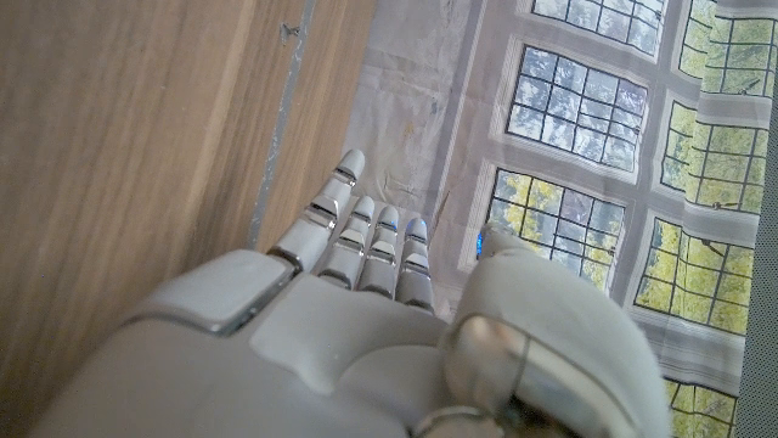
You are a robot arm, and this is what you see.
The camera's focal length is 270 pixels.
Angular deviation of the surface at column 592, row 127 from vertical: 3 degrees
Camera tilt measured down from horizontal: 0 degrees
